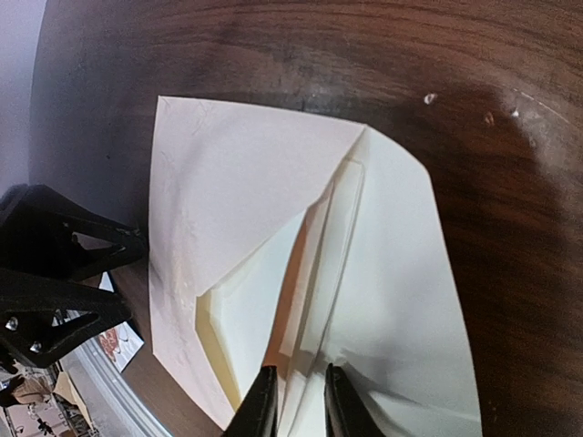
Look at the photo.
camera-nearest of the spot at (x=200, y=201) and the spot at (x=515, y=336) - the spot at (x=515, y=336)
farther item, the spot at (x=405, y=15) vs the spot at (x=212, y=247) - the spot at (x=212, y=247)
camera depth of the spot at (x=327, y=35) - 8.1 centimeters
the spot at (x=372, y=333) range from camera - 8.5 centimeters
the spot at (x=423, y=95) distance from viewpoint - 7.0 centimeters
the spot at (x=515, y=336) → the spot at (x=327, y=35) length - 10.0 centimeters
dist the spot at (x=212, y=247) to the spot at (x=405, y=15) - 10.6 centimeters
